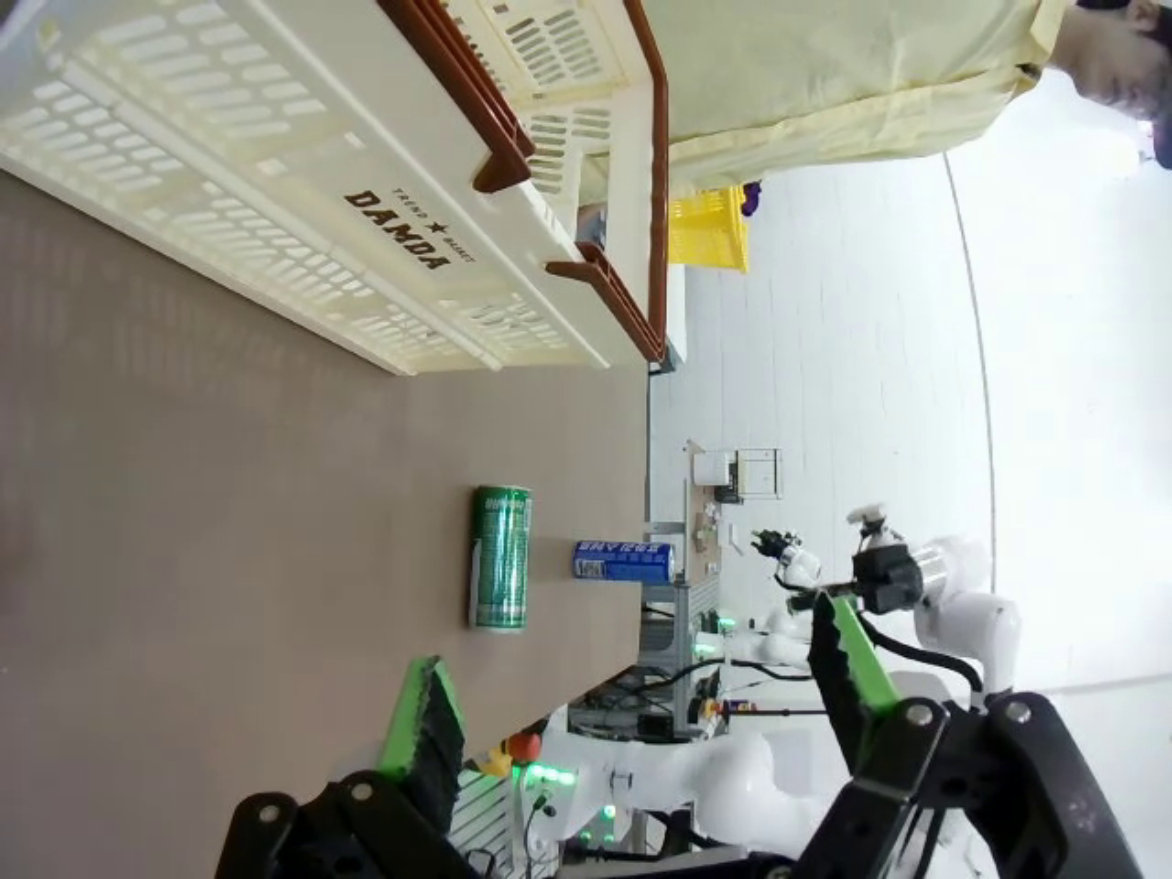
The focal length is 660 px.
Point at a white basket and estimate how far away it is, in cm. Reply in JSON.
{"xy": [279, 145], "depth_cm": 20.1}
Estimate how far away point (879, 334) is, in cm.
410.0
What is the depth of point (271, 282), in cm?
32.1
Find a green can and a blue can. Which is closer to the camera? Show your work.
Green can: at (502, 513), depth ≈ 58.3 cm
Blue can: at (599, 559), depth ≈ 85.0 cm
Comparison: 58.3 < 85.0
Closer: green can
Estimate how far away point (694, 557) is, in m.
2.723
